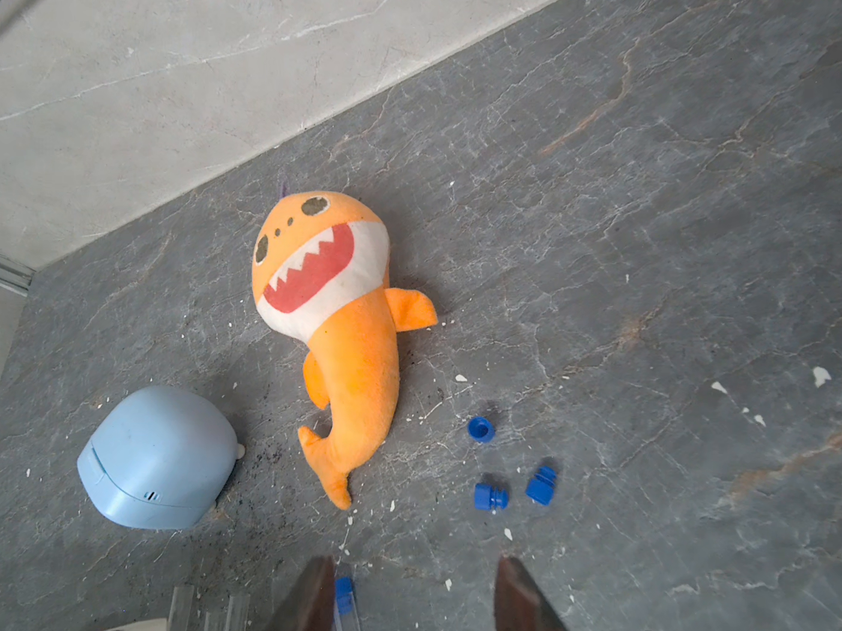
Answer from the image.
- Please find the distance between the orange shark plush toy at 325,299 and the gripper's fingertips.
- about 0.217 m
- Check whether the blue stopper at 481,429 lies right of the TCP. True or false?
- true
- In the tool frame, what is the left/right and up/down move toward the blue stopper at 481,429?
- 0.042 m right and 0.085 m down
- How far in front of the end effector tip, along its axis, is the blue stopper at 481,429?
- about 0.162 m
